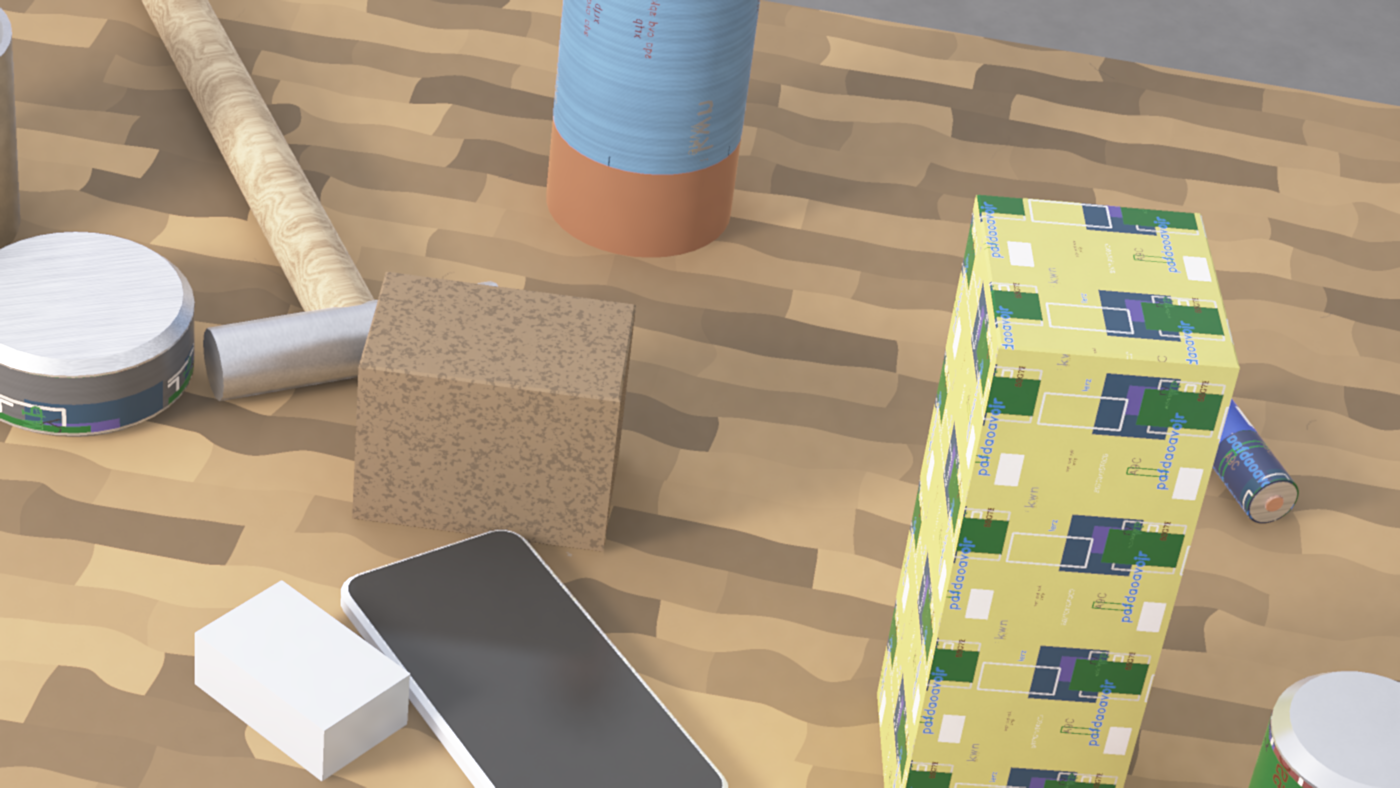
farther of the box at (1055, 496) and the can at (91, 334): the can
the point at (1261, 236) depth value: 121.8 cm
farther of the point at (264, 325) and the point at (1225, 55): the point at (1225, 55)
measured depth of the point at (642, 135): 112.3 cm
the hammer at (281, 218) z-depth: 111.4 cm
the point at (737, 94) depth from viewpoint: 113.3 cm
